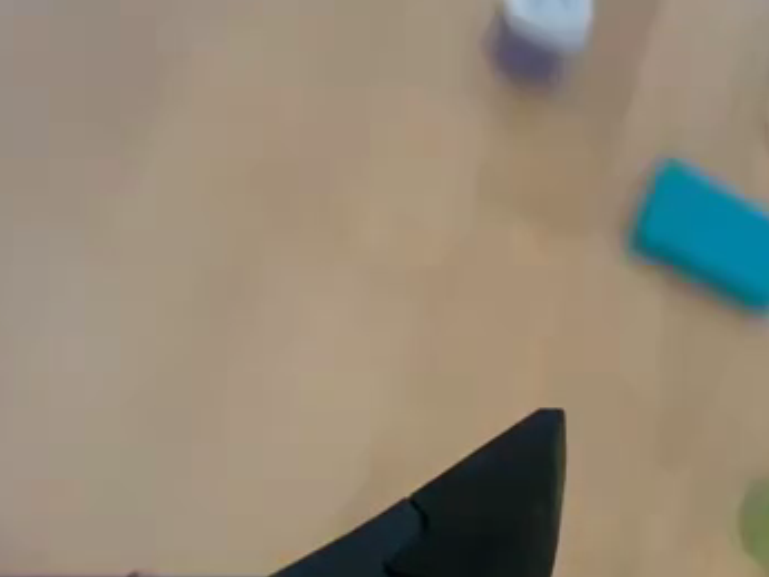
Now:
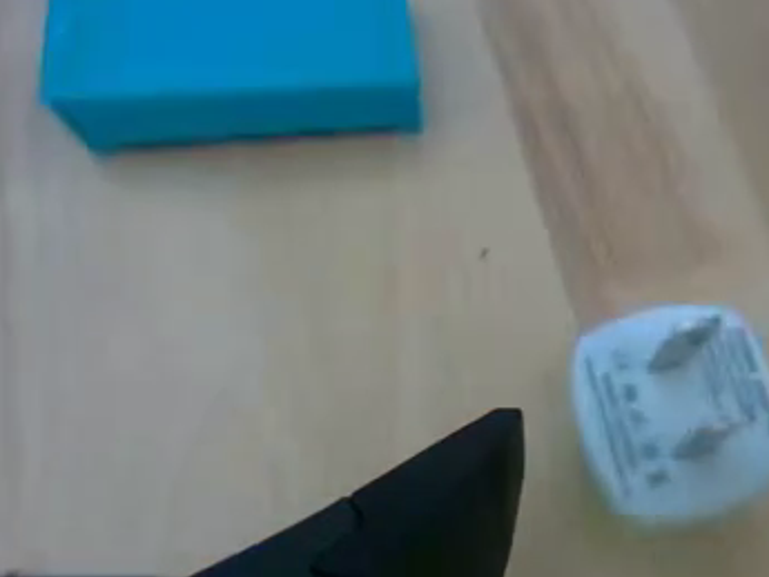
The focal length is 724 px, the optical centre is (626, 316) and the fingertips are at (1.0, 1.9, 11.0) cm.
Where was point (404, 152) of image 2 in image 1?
[746, 328]
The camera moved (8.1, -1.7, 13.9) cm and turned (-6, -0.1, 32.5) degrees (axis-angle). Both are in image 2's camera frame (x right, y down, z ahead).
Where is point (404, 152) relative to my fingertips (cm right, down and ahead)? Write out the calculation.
Same point in image 1: (746, 328)
Lens distortion: small
Corrected for the turn = (746, 328) rotated by (6, 0.1, -32.5) degrees = (715, 189)
Parallax in x = 715 - 404 = 311 px
Pixels from centre = 715 - 626 = 89 px
Depth = (focal length × move right - pixels from centre × move ahead) / parallax = (724 × 8.1 - 89 × 13.9) / 311 = (5864.4 - 1237.1) / 311 = 4627.3 / 311 = 14.9 cm
Right of the camera = (x - centre x) × depth / focal length = (404 - 626) × 14.9 / 724 = -4.6 cm
Down from the camera = (y - centre y) × depth / focal length = (152 - 316) × 14.9 / 724 = -3.4 cm
From the fingertips = (right, down, depth) - fingertips = (-4.6, -3.4, 14.9) - (1.0, 1.9, 11.0) = (-5.6, -5.3, 3.9) cm
Between the fingers? no
